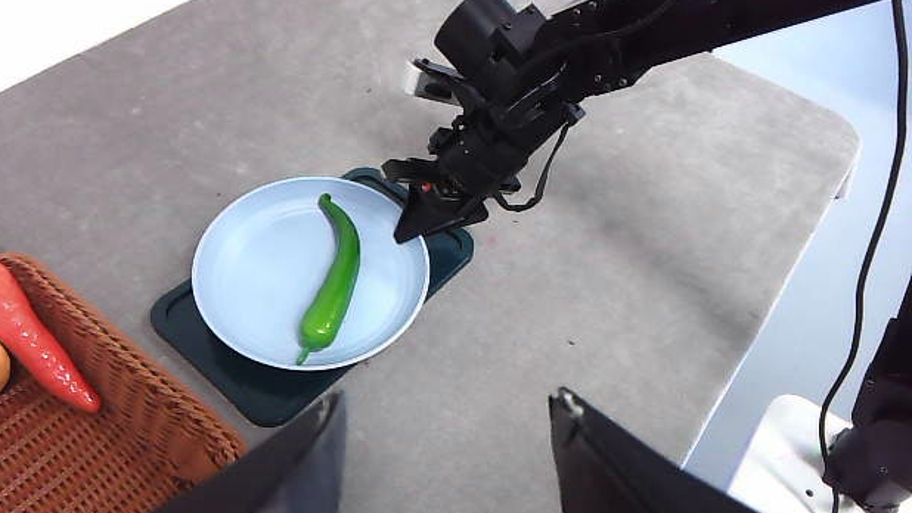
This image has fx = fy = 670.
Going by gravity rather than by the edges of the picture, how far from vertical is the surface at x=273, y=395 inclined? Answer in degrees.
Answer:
89 deg
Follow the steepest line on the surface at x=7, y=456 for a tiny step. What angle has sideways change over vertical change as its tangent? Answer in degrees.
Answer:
88 deg
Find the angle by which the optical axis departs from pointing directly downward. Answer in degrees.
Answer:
39 deg
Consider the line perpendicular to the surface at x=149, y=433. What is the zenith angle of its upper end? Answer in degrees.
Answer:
65 deg
